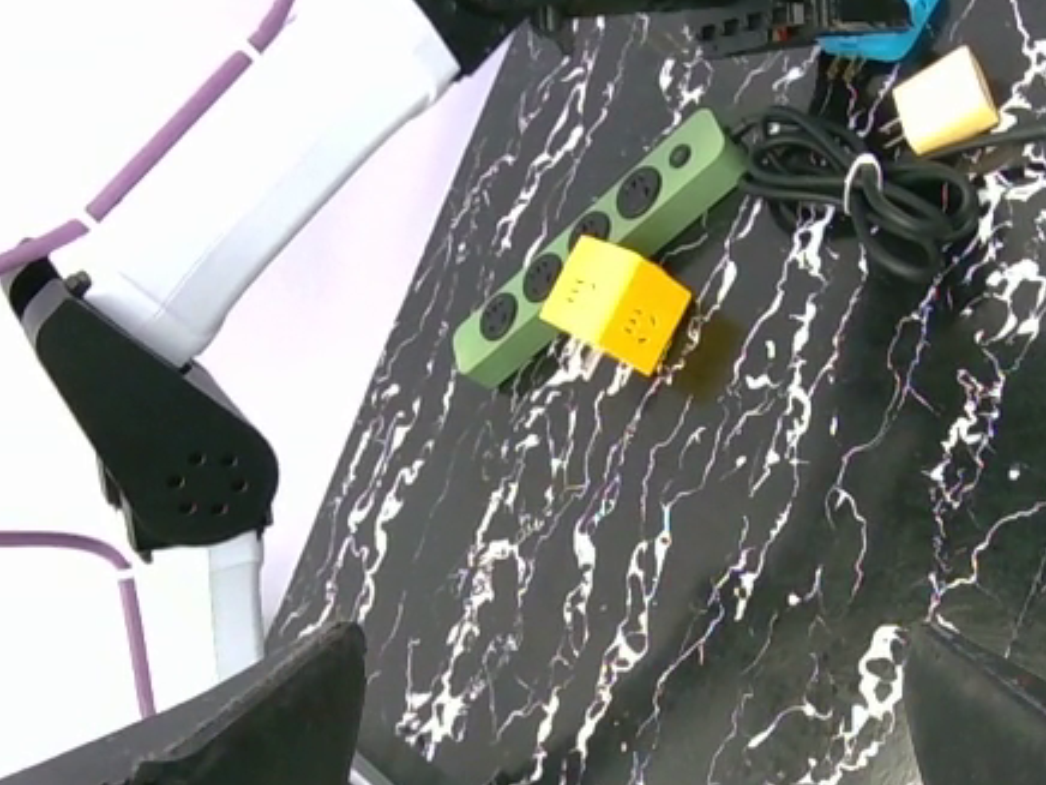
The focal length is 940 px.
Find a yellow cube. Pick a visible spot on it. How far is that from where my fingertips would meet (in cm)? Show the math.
Where the fingertips would meet: pixel (631, 644), depth ≈ 14.9 cm
Yellow cube: pixel (615, 301), depth ≈ 55.3 cm
Forward = object depth - fingertip depth = 55.3 - 14.9 = 40.4 cm
Right of the fingertips ≈ -1.4 cm
Down from the fingertips ≈ -14.9 cm
Straight-line distance = sqrt(forward^2 + right^2 + down^2) = sqrt(40.4^2 + (-1.4)^2 + (-14.9)^2) = 43.1 cm
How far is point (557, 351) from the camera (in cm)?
66.3
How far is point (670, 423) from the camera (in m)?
0.58
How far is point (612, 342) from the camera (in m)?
0.56
